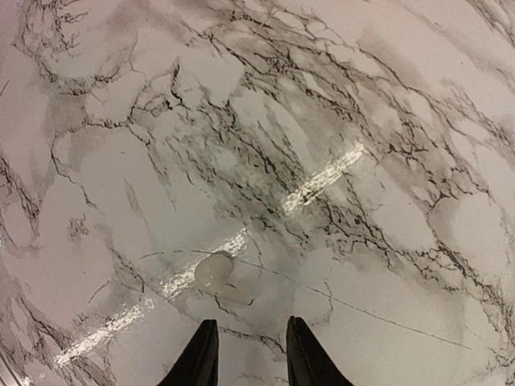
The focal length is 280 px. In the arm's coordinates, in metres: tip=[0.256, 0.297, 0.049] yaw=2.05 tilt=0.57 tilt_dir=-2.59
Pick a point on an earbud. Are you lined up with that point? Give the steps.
Earbud: pixel (213, 271)
Going straight down, the gripper lands at: (257, 303)
Error right in the image ≈ -0.022 m
Error up in the image ≈ 0.016 m
Image right, in the arm's axes = (cos(yaw), sin(yaw)) = (cos(2.05), sin(2.05)) = (-0.461, 0.887)
Image up, in the arm's axes = (-sin(yaw), cos(yaw)) = (-0.887, -0.461)
Move = error right * image right + error up * image up = -0.022 * (-0.461, 0.887) + 0.016 * (-0.887, -0.461) = (-0.004, -0.027) m
Target = tip + move = (0.256, 0.297) + (-0.004, -0.027) = (0.252, 0.270) m
Length of the move = sqrt((-0.004)^2 + (-0.027)^2) = 0.027 m
Lined up (within 0.02 m)? 0.027 >= 0.02, so no
